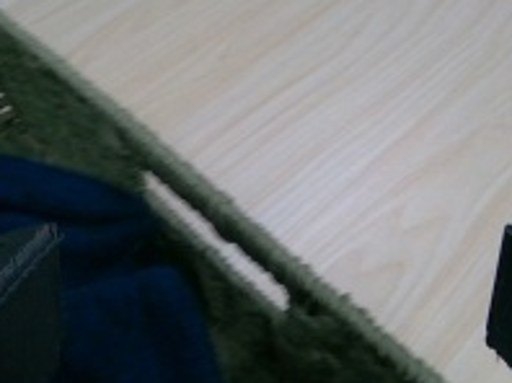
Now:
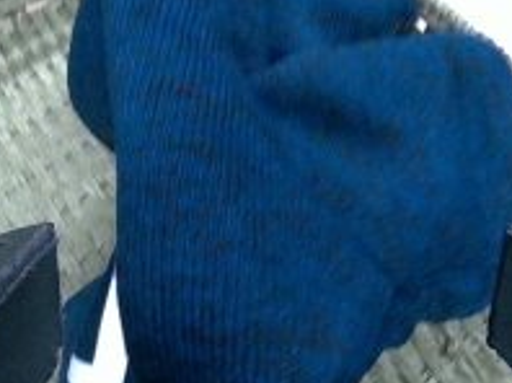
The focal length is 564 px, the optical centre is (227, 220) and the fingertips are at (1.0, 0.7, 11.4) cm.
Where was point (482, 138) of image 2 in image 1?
[174, 370]
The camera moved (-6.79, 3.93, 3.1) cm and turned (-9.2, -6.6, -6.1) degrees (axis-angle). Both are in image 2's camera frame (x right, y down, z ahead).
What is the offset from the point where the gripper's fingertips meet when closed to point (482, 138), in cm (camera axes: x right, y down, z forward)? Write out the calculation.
Same point in image 1: (174, 370)
Lens distortion: small
With the camera's turn undone = (174, 370) rotated by (9.2, 6.6, 6.1) degrees = (229, 273)
Shift in x = 229 - 482 = -253 px
Pixels from centre = 229 - 227 = 2 px
Depth = (focal length × move right - pixels from centre × move ahead) / shift = (564 × (-6.79) - 2 × 3.1) / (-253) = (-3829.56 - 6.2) / (-253) = -3835.76 / (-253) = 15.2 cm
Right of the camera = (x - centre x) × depth / focal length = (482 - 227) × 15.2 / 564 = 6.9 cm
Down from the camera = (y - centre y) × depth / focal length = (138 - 220) × 15.2 / 564 = -2.2 cm
Offset = (right, down, depth) - fingertips = (6.9, -2.2, 15.2) - (1.0, 0.7, 11.4) = (5.9, -2.9, 3.8) cm
Between the fingers? no
